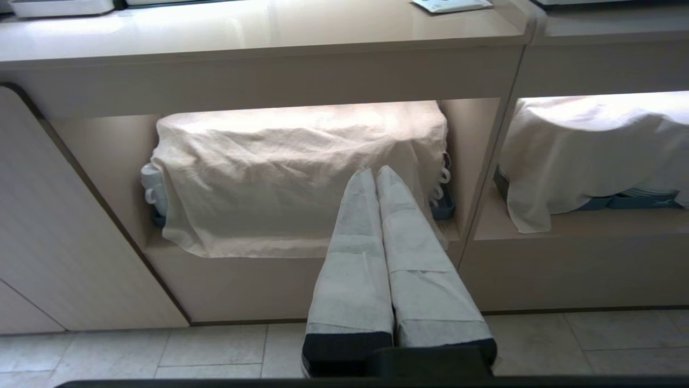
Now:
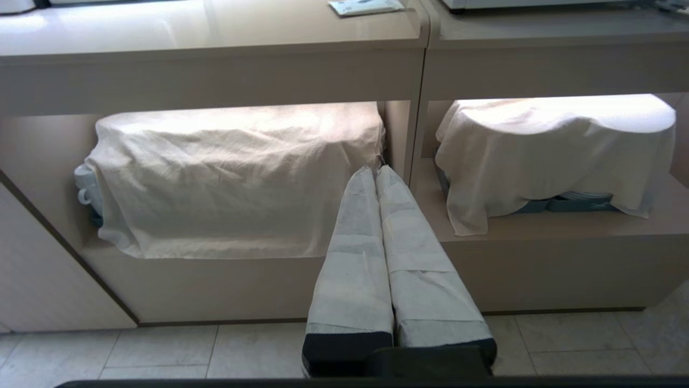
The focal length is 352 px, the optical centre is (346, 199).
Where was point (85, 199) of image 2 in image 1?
[151, 198]
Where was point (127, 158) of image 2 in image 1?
[191, 157]
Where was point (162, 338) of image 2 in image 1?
[213, 337]
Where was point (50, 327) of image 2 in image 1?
[102, 326]
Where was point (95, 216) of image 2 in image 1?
[156, 215]
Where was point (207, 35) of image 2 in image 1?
[303, 33]
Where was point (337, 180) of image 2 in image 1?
[405, 178]
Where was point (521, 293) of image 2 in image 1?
[575, 291]
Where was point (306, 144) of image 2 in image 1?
[373, 142]
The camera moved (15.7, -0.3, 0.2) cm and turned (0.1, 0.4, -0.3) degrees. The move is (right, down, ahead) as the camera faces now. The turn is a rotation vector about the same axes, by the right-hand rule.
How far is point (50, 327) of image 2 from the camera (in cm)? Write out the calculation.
Match in image 1: (102, 326)
Lens distortion: small
Without the rotation = (102, 326) rotated by (-0.1, -0.4, 0.3) degrees = (98, 326)
Shift in x = 98 - 50 = 48 px
Pixels from centre = 98 - 346 = -248 px
Depth = (focal length * move right - pixels from centre * move ahead) / shift = (352 * 15.7 - (-248) * 0.2) / 48 = (5526.4 - (-49.6)) / 48 = 5576 / 48 = 116.2 cm
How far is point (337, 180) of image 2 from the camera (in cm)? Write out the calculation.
Match in image 1: (405, 178)
Lens distortion: small
Without the rotation = (405, 178) rotated by (-0.1, -0.4, 0.3) degrees = (403, 179)
Shift in x = 403 - 337 = 66 px
Pixels from centre = 403 - 346 = 57 px
Depth = (focal length * move right - pixels from centre * move ahead) / shift = (352 * 15.7 - 57 * 0.2) / 66 = (5526.4 - 11.4) / 66 = 5515 / 66 = 83.6 cm
